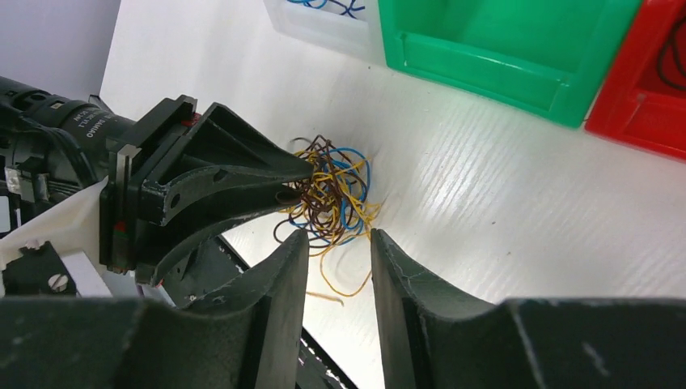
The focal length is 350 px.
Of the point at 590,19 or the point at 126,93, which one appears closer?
the point at 590,19

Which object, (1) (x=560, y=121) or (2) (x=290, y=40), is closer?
(1) (x=560, y=121)

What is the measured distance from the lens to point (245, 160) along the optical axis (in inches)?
8.69

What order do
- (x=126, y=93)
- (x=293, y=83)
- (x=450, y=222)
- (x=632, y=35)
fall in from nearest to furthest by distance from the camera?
1. (x=632, y=35)
2. (x=450, y=222)
3. (x=293, y=83)
4. (x=126, y=93)

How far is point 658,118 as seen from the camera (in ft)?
0.478

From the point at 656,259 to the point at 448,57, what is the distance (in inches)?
5.94

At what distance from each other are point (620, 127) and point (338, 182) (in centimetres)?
17.3

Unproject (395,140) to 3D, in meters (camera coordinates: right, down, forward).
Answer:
(0.041, -0.041, 0.263)

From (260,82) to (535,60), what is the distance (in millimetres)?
246

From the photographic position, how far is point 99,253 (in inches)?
6.54

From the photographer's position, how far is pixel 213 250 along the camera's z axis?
0.393 m

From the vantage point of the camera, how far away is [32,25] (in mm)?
516

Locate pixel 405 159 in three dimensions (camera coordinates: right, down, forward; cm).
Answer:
(4.8, -2.7, 25.9)

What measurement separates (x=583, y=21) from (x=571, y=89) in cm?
6.7

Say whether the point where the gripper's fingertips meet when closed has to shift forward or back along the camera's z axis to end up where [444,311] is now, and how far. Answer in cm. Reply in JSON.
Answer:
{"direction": "back", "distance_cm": 8.6}

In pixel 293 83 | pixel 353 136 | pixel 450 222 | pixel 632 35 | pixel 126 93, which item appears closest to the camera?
pixel 632 35

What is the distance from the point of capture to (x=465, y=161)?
0.233 meters

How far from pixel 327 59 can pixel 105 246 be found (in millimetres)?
221

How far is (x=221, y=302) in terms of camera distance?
72 millimetres

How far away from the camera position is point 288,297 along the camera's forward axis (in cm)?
9.4

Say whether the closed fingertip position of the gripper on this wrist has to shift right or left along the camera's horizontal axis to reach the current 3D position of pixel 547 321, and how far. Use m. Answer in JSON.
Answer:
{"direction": "right", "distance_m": 0.021}

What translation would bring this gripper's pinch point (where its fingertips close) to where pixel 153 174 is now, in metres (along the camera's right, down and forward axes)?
(-0.085, -0.026, 0.010)

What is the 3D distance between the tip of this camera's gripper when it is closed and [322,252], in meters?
0.155

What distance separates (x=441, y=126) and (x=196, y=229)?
174 millimetres

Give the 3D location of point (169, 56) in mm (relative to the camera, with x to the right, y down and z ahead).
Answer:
(-225, -182, 454)

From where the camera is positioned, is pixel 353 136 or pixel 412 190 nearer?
pixel 412 190

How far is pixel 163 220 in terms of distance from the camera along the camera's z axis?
6.44 inches
